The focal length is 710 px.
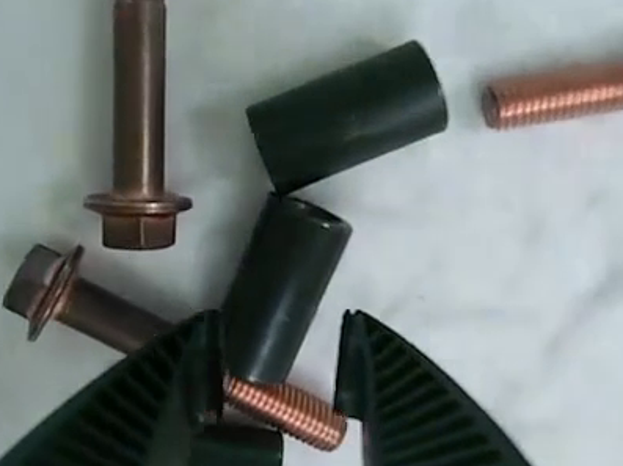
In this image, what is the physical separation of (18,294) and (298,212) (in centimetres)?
5.9

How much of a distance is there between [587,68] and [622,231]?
34mm

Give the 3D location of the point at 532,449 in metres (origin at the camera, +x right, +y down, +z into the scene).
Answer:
(0.048, 0.047, 0.156)

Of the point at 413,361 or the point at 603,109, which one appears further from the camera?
the point at 603,109

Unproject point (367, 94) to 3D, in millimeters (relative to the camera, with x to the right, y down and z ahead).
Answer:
(10, -25, 131)

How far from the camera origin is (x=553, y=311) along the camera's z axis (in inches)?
5.99

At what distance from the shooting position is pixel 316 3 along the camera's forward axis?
0.142 metres

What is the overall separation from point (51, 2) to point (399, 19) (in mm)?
70

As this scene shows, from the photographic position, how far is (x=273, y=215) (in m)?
0.138

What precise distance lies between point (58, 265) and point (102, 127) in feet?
0.097

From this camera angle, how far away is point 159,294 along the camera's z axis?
5.88 inches

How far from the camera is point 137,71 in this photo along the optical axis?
0.434ft

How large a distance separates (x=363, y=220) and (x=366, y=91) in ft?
0.096

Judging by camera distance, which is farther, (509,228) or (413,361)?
(509,228)

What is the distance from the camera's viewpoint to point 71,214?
145 millimetres

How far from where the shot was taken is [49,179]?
0.143m

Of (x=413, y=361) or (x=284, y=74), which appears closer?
(x=413, y=361)

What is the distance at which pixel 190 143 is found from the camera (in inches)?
5.69

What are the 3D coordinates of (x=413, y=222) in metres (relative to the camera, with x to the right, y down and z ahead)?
(0.021, -0.002, 0.148)

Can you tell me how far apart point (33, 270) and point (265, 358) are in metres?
0.050

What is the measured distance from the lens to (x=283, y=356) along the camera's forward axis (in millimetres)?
141
